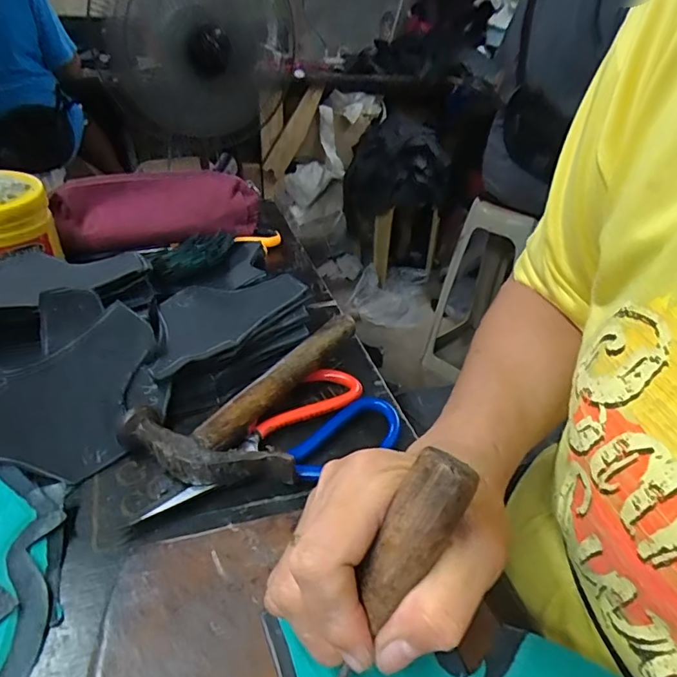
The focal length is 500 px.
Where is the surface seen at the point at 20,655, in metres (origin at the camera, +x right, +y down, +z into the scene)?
(-0.143, 0.142, 0.223)

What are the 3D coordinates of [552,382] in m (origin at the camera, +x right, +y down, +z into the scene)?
(0.130, 0.026, 0.300)

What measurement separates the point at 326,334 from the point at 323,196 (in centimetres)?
173.3

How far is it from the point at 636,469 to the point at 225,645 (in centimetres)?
18.7

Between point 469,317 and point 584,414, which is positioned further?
point 469,317

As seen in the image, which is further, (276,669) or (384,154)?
(384,154)

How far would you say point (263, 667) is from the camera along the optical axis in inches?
8.16

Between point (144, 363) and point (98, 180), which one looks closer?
point (144, 363)

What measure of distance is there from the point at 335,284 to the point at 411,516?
6.421 feet

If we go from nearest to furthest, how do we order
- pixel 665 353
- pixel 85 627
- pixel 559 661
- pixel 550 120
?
pixel 665 353, pixel 559 661, pixel 85 627, pixel 550 120

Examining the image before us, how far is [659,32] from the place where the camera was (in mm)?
199

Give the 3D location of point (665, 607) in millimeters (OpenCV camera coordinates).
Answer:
(129, 106, 196)

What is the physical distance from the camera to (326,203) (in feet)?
6.685

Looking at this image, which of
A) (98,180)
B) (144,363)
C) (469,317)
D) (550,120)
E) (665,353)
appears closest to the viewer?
(665,353)

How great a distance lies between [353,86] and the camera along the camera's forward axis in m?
1.819

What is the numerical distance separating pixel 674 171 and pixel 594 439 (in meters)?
0.114

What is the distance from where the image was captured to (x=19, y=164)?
1.745 m

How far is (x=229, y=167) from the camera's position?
1440 millimetres

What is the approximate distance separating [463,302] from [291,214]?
2.551 feet

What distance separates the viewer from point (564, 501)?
25.5 cm

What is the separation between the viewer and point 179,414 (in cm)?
35.5

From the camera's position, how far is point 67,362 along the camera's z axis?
1.064 ft

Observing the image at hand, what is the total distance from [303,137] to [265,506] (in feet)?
5.948
